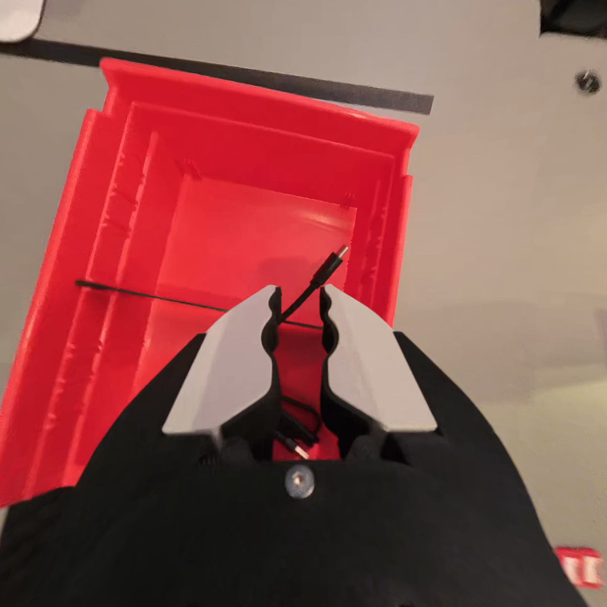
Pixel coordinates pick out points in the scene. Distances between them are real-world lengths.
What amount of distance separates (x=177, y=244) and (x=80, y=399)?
0.152 metres

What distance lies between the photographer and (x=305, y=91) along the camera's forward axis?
281 mm

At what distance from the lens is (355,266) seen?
0.782 feet

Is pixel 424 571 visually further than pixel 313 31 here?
No

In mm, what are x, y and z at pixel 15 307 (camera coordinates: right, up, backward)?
(-280, -4, -248)

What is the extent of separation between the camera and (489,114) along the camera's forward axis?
288mm

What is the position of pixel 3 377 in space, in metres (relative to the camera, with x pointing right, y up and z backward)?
(-0.285, -0.070, -0.242)

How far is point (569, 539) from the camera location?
27.8 cm

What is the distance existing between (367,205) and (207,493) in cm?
23.7

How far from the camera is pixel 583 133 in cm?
32.3

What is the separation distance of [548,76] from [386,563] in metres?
0.533

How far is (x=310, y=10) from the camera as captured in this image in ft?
0.949

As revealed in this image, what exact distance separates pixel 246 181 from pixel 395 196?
0.507ft

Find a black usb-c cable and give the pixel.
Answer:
(328, 267)

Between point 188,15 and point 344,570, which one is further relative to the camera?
point 188,15

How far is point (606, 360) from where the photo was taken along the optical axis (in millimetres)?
298

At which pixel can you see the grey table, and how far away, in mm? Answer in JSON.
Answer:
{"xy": [492, 229], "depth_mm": 276}

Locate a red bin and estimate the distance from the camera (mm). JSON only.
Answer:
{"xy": [108, 229], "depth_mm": 186}

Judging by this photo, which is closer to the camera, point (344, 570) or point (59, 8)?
point (344, 570)

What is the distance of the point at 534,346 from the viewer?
0.291 m
